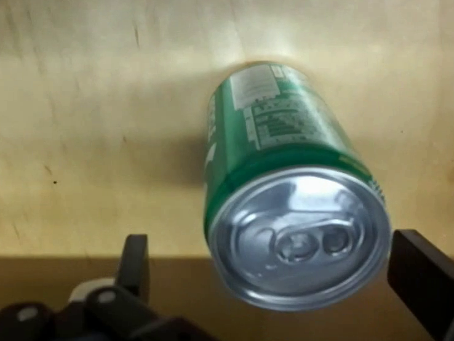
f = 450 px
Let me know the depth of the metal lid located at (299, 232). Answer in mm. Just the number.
133
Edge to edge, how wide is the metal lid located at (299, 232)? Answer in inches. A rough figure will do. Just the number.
2
